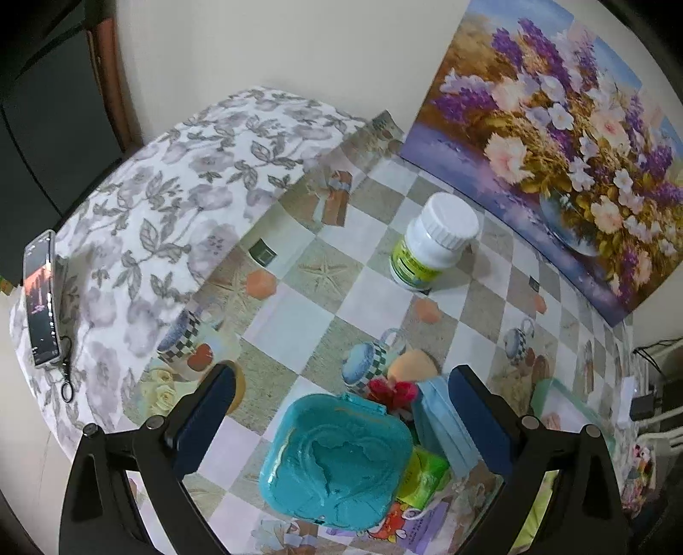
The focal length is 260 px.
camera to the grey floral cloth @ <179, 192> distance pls ~0.285 m
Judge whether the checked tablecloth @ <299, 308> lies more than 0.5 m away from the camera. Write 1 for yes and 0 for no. 0
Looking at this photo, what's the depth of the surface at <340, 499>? ~0.114 m
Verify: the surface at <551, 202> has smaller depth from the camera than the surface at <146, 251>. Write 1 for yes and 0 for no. 0
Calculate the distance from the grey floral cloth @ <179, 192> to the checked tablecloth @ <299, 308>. ~0.233 m
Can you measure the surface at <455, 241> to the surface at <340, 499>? ~0.200 m
